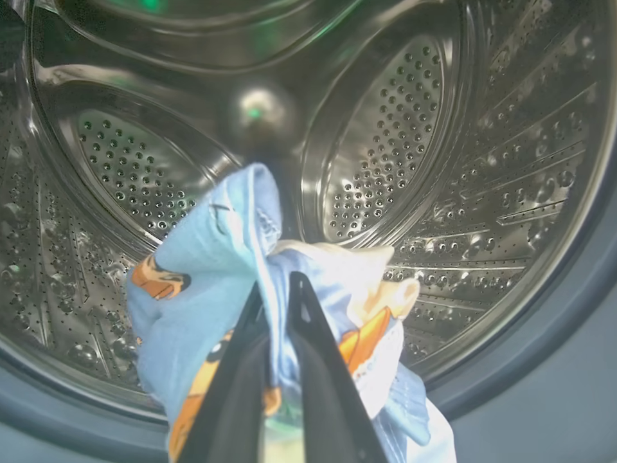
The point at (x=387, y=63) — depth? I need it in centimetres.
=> 37.4 centimeters.
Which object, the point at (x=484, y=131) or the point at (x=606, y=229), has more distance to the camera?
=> The point at (x=484, y=131).
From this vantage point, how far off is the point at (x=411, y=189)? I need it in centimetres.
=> 46.5 centimeters.
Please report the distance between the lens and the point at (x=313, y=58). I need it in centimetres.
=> 34.8 centimeters.
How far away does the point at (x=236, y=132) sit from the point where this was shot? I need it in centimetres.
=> 37.1 centimeters.
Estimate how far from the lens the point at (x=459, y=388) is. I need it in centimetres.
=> 18.8 centimeters.
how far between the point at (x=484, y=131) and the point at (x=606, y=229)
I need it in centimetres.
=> 26.3 centimeters.
